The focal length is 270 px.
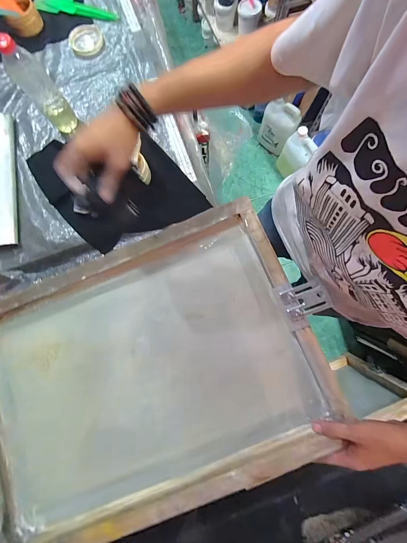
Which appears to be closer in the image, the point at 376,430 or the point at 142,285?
the point at 376,430

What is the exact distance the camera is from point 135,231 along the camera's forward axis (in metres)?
0.613

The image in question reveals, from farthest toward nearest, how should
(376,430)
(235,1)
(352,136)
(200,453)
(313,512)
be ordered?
1. (235,1)
2. (313,512)
3. (200,453)
4. (376,430)
5. (352,136)

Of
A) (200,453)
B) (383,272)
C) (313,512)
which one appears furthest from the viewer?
(313,512)

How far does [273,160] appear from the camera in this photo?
1559 mm

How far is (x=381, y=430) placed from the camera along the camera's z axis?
0.442 meters

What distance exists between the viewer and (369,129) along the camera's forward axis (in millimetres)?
211

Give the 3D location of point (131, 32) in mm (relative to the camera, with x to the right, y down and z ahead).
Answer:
(-209, -700, 679)

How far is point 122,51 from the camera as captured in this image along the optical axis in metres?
0.677

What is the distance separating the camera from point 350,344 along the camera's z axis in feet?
4.815

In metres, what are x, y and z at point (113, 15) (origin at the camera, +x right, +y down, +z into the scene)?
(-0.268, -0.770, 0.691)

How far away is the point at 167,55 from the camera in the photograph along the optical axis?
0.616 meters

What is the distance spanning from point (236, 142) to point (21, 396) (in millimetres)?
1469

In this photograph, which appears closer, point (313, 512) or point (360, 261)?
point (360, 261)

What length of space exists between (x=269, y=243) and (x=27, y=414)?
56.7cm

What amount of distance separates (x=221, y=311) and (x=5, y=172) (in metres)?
0.611

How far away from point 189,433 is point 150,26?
99.8cm

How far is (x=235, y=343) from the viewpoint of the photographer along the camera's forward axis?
544 mm

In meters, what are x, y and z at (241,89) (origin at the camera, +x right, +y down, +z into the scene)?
(0.052, -0.249, 0.327)

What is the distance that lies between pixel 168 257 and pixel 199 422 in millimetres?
312

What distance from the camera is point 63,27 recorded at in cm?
69.0

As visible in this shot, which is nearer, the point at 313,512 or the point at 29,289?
the point at 29,289

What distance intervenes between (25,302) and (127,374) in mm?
253
